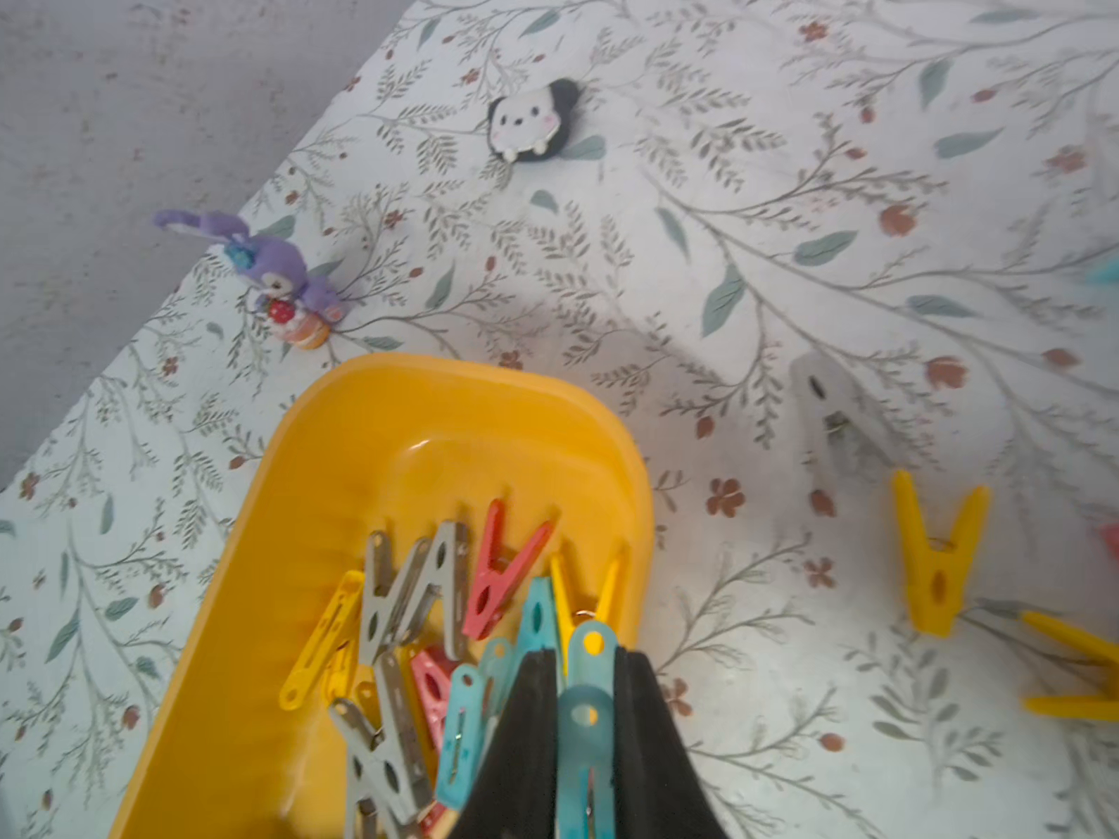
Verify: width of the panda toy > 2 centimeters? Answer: yes
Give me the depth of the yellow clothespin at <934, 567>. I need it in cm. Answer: It's 17.4 centimeters away.
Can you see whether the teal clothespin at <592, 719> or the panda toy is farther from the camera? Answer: The panda toy.
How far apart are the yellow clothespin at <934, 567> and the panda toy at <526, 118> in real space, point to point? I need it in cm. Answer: 28.6 centimeters
